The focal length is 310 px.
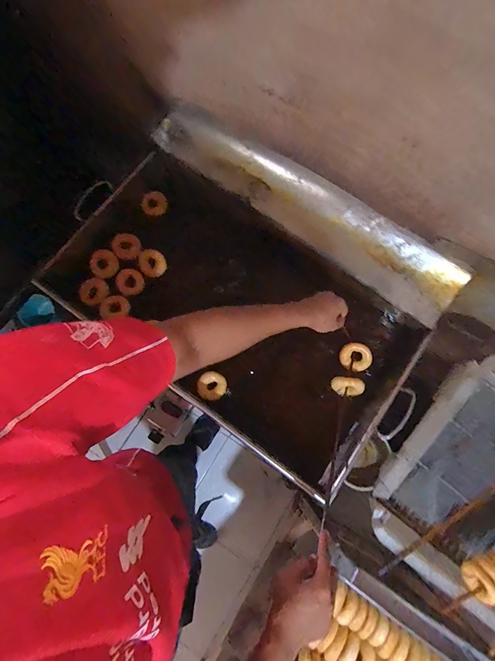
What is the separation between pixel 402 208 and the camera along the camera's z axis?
0.65 meters

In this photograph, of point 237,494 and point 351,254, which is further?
point 237,494

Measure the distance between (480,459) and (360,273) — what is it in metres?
0.53

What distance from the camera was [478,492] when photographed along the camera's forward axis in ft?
2.35

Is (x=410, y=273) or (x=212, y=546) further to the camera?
(x=212, y=546)

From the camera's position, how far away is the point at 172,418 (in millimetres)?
883

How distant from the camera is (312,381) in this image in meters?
0.79

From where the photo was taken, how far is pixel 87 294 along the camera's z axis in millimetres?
785

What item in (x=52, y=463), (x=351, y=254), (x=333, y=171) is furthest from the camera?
(x=351, y=254)

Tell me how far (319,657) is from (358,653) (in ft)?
0.28

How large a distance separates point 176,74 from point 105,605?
920 millimetres

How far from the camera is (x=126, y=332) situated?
34.2 cm

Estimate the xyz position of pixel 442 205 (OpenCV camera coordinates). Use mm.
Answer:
(375, -241, 597)

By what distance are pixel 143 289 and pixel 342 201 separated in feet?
1.82

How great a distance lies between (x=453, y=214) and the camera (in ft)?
1.97

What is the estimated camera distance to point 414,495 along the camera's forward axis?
758 mm

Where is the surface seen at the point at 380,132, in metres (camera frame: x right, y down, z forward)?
(0.242, -0.360, 0.565)

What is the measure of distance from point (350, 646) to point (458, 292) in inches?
31.51

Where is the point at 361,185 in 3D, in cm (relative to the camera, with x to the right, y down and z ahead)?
(24.9, -31.6, 67.8)

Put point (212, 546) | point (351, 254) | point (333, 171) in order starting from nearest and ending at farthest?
point (333, 171)
point (351, 254)
point (212, 546)

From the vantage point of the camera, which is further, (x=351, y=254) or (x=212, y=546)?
(x=212, y=546)

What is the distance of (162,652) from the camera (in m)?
0.38

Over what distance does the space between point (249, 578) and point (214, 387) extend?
1050mm
